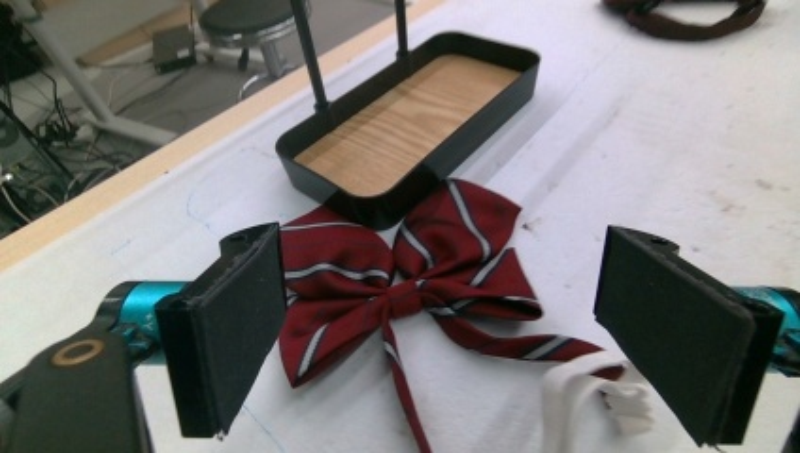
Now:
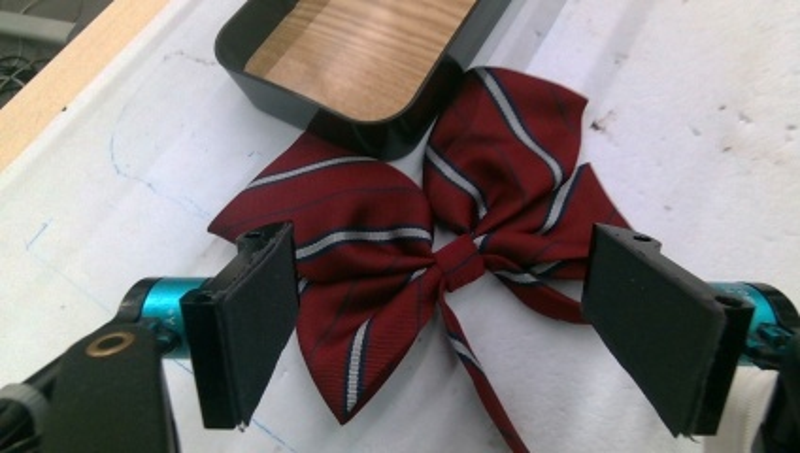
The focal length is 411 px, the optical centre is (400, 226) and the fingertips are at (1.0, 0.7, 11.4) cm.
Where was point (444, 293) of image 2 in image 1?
[389, 318]
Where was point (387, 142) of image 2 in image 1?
[375, 217]
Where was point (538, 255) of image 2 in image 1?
[459, 294]
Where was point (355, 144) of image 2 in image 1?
[352, 214]
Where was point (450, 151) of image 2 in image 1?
[415, 227]
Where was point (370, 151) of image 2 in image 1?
[361, 221]
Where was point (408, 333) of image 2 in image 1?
[354, 333]
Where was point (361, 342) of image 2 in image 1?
[319, 336]
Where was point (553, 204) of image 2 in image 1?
[481, 270]
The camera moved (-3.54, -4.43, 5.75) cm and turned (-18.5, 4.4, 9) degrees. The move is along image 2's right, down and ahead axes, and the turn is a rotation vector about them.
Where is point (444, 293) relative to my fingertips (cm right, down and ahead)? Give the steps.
Same point in image 1: (389, 318)
Lens distortion: small
Without the rotation = (389, 318) rotated by (18.5, -4.4, -9) degrees = (362, 187)
Parallax in y = 187 − 293 = -106 px
Pixels from centre = 187 − 226 = -39 px
Depth = (focal length × move down − pixels from centre × move ahead) / parallax = (411 × (-4.43) − (-39) × 5.75) / (-106) = (-1820.73 − (-224.25)) / (-106) = -1596.48 / (-106) = 15.1 cm
Right of the camera = (x − centre x) × depth / focal length = (444 − 400) × 15.1 / 411 = 1.6 cm
Down from the camera = (y − centre y) × depth / focal length = (293 − 226) × 15.1 / 411 = 2.5 cm
From the fingertips = (right, down, depth) − fingertips = (1.6, 2.5, 15.1) − (1.0, 0.7, 11.4) = (0.6, 1.8, 3.7) cm
Is that point where the fingertips would close? no
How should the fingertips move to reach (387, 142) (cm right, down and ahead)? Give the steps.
Same point in image 1: (375, 217)
Lens distortion: small
Without the rotation = (375, 217) rotated by (18.5, -4.4, -9) degrees = (328, 85)
Parallax in x = 328 − 387 = -59 px
Pixels from centre = 328 − 400 = -72 px
Depth = (focal length × move right − pixels from centre × move ahead) / parallax = (411 × (-3.54) − (-72) × 5.75) / (-59) = (-1454.94 − (-414)) / (-59) = -1040.94 / (-59) = 17.6 cm
Right of the camera = (x − centre x) × depth / focal length = (387 − 400) × 17.6 / 411 = -0.6 cm
Down from the camera = (y − centre y) × depth / focal length = (142 − 226) × 17.6 / 411 = -3.6 cm
From the fingertips = (right, down, depth) − fingertips = (-0.6, -3.6, 17.6) − (1.0, 0.7, 11.4) = (-1.6, -4.3, 6.2) cm
Is that point where the fingertips would close? no
